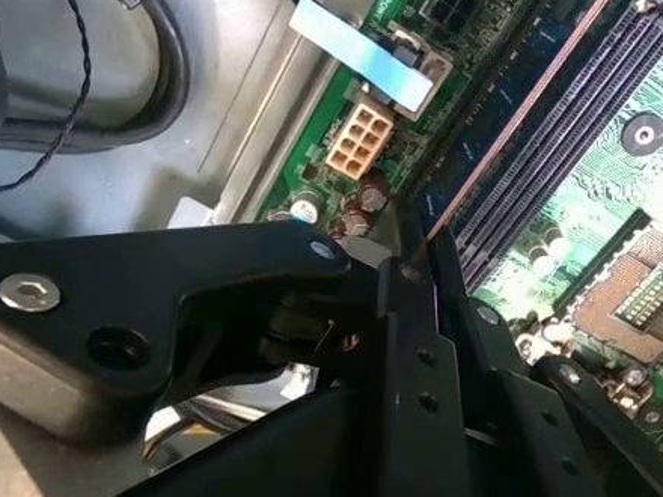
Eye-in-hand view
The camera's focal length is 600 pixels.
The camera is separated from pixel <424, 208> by 15.4 centimeters.
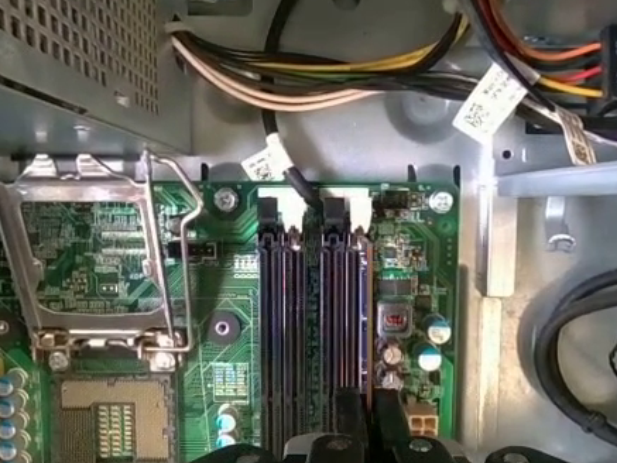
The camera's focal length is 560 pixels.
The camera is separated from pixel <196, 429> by 19.3 centimeters.
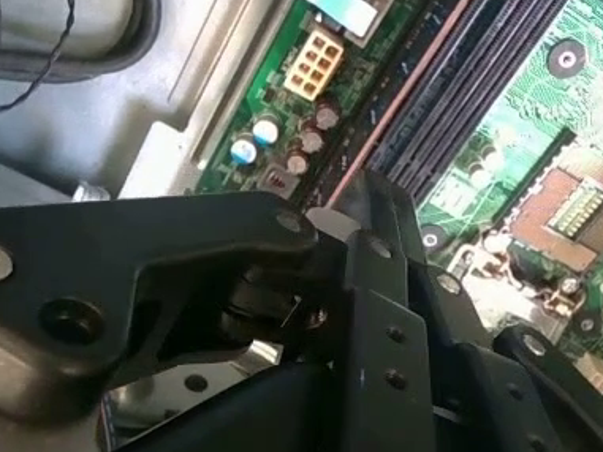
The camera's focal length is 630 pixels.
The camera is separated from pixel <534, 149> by 20.2 centimeters.
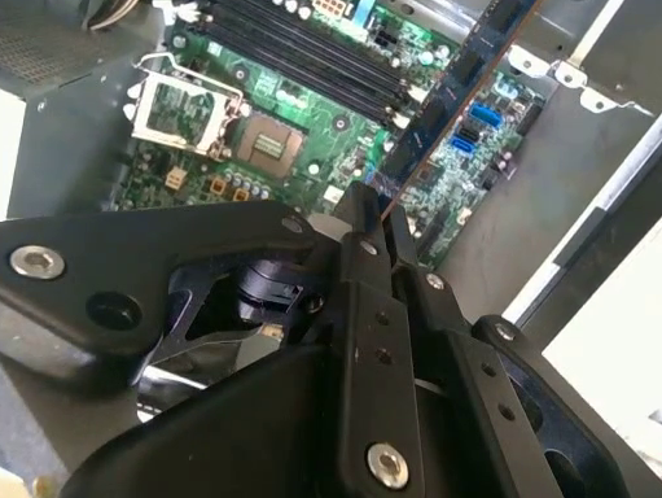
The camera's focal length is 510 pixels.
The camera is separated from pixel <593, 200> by 21.5 centimeters.
